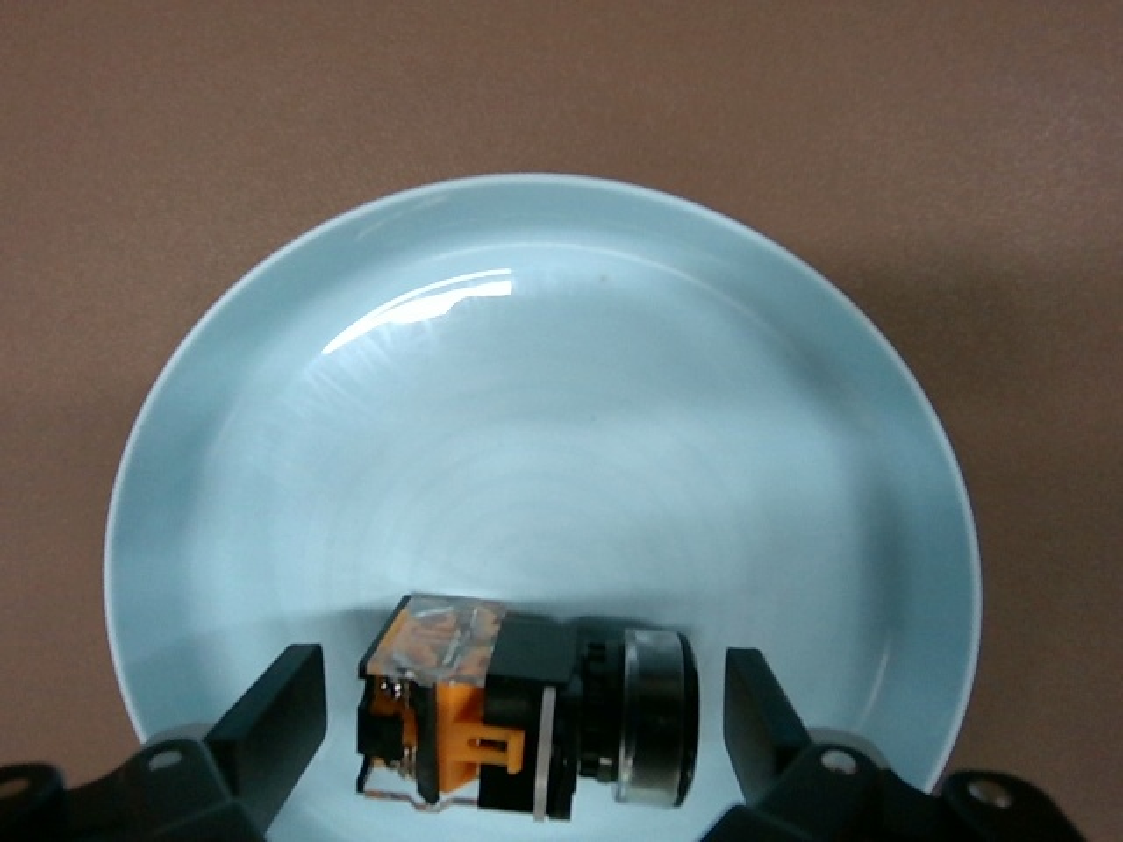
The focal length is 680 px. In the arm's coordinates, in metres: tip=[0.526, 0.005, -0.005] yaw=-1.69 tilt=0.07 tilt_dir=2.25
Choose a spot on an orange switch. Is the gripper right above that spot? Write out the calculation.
Orange switch: pixel (527, 727)
Where the gripper would land: (524, 685)
Error right in the picture ~ 0.005 m
Error up in the picture ~ 0.011 m (measured in the arm's xy plane; from this camera angle, the point appears below the landing spot)
Picture right, in the arm's axes = (cos(yaw), sin(yaw)) = (cos(-1.69), sin(-1.69)) = (-0.119, -0.993)
Picture up, in the arm's axes = (-sin(yaw), cos(yaw)) = (0.993, -0.119)
Move = error right * picture right + error up * picture up = 0.005 * (-0.119, -0.993) + 0.011 * (0.993, -0.119) = (0.010, -0.006) m
New position = tip + move = (0.526, 0.005) + (0.010, -0.006) = (0.536, -0.001) m
Length of the move = sqrt(0.010**2 + (-0.006)**2) = 0.012 m
Lined up (within 0.02 m)? 0.012 < 0.02, so yes
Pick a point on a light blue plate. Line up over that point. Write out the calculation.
Light blue plate: pixel (527, 388)
Where the gripper would land: (524, 685)
Error right in the picture ~ 0.003 m
Error up in the picture ~ 0.072 m
Picture right, in the arm's axes = (cos(yaw), sin(yaw)) = (cos(-1.69), sin(-1.69)) = (-0.119, -0.993)
Picture up, in the arm's axes = (-sin(yaw), cos(yaw)) = (0.993, -0.119)
Move = error right * picture right + error up * picture up = 0.003 * (-0.119, -0.993) + 0.072 * (0.993, -0.119) = (0.071, -0.012) m
New position = tip + move = (0.526, 0.005) + (0.071, -0.012) = (0.597, -0.007) m
Length of the move = sqrt(0.071**2 + (-0.012)**2) = 0.072 m
Lined up before the move (within 0.02 m)? 0.072 >= 0.02, so no
